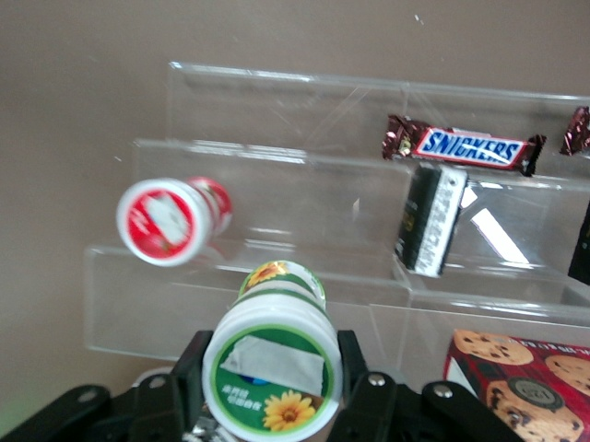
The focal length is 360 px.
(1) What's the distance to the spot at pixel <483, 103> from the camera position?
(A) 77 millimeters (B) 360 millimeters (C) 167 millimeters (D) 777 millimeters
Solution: (B)
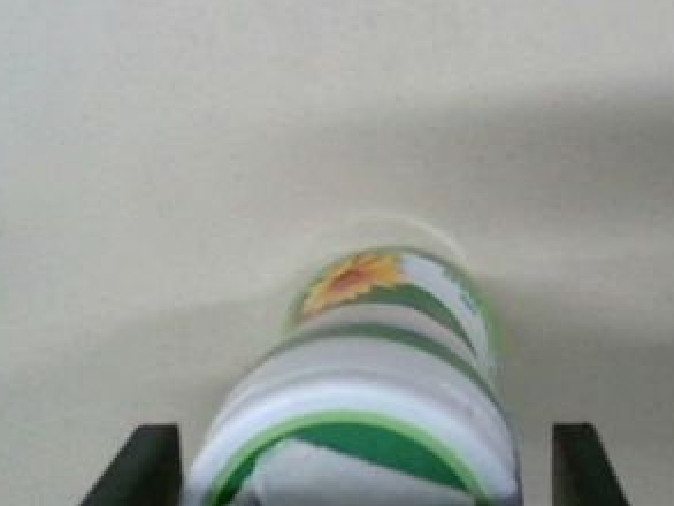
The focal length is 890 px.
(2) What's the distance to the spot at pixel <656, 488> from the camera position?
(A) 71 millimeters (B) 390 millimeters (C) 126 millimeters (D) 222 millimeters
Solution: (D)
